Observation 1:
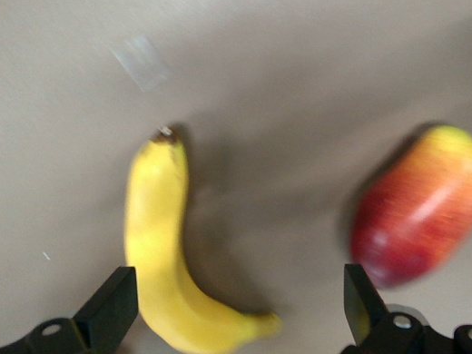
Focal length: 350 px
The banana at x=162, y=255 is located 0.09 meters from the end effector's fingertips.
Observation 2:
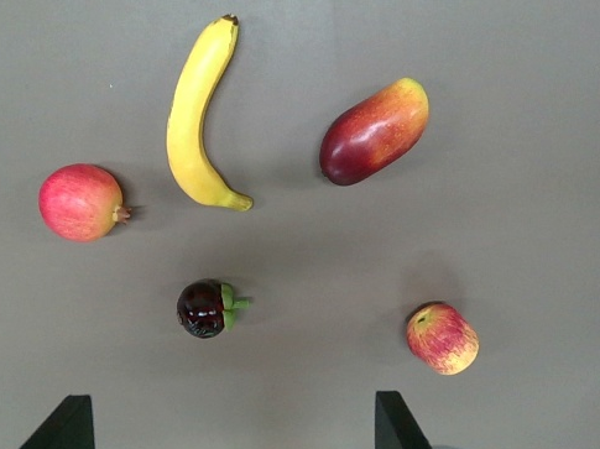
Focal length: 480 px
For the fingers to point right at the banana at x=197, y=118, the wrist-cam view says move up.
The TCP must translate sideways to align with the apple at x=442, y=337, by 0.19 meters to the right.
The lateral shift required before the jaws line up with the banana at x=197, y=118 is 0.06 meters to the left.
